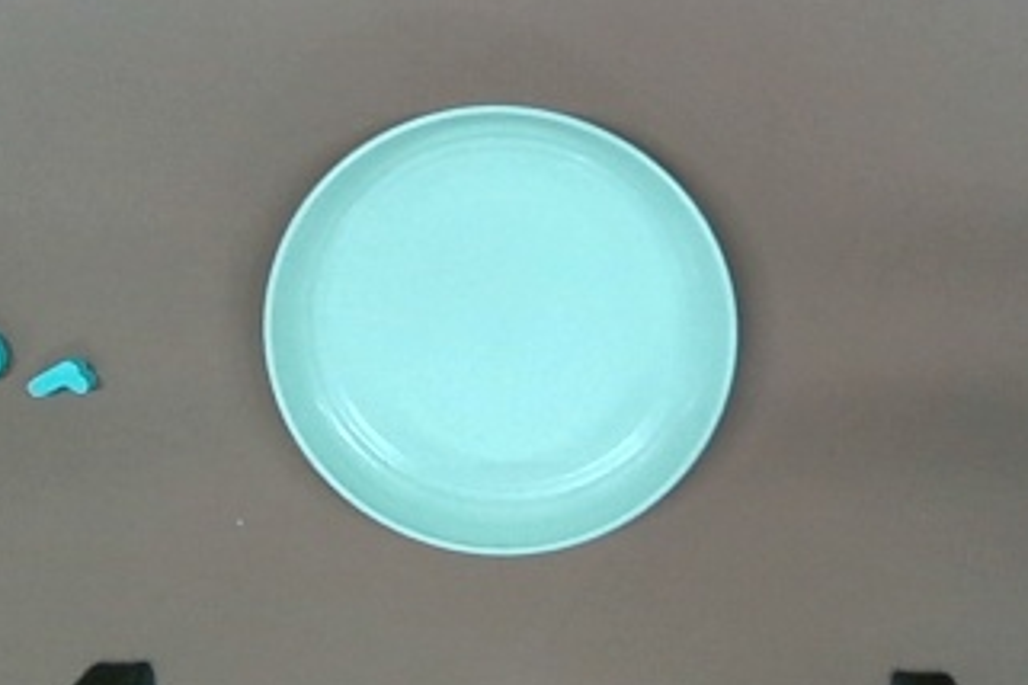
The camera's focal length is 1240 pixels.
From the image, the width of the pale green plate is estimated at 19.9 centimeters.
The depth of the pale green plate is 53.9 centimeters.
